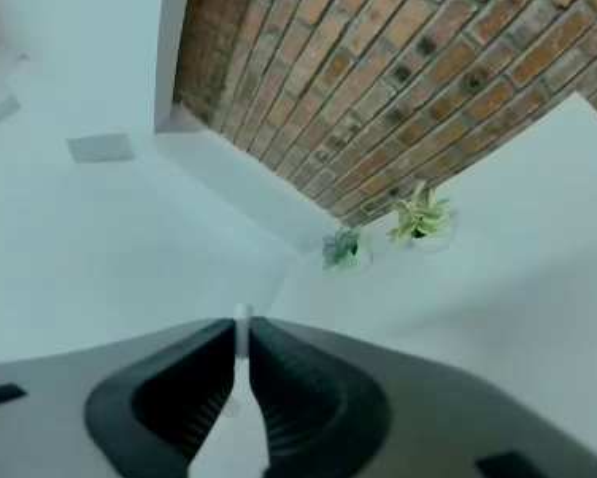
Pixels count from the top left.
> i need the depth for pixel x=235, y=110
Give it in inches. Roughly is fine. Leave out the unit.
26
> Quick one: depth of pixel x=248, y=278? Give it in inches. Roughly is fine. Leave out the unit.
33
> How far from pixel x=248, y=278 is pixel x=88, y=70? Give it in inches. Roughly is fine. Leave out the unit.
37
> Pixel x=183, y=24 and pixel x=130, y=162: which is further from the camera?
pixel x=130, y=162
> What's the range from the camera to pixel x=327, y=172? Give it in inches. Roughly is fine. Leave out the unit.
29
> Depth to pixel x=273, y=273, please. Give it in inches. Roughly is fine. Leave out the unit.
35
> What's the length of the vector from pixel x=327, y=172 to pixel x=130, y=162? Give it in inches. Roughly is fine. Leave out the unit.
28
